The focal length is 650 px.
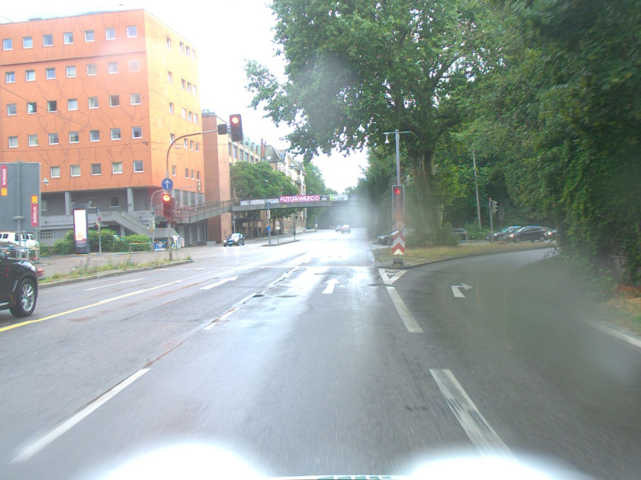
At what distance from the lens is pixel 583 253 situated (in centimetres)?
1647

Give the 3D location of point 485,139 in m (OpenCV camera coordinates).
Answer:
(5.34, -3.11, 20.85)

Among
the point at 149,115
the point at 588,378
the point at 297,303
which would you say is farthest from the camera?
the point at 149,115

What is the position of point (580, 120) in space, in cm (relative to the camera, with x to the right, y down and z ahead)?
(485, -213, 1195)

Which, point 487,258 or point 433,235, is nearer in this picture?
point 487,258

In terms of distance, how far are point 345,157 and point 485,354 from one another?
35.6 meters

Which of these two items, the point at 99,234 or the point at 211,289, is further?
the point at 99,234

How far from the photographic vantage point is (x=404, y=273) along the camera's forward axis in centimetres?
2322

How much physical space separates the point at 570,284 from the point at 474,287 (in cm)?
454

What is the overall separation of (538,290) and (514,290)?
1799mm

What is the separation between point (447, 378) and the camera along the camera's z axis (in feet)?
22.0

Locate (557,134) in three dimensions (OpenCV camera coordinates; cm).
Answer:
(641, -272, 1731)

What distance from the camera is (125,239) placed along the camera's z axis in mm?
68510

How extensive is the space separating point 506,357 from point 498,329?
257 cm

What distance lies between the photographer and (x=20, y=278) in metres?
12.1

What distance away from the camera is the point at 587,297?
1375cm

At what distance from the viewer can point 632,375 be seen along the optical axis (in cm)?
684

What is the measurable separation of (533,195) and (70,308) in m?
14.2

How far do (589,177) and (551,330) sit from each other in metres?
7.43

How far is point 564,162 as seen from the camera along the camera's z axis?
665 inches

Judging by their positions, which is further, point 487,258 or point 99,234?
point 99,234

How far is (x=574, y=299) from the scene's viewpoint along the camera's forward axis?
43.8 ft

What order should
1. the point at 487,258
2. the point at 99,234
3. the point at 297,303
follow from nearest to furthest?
the point at 297,303
the point at 487,258
the point at 99,234
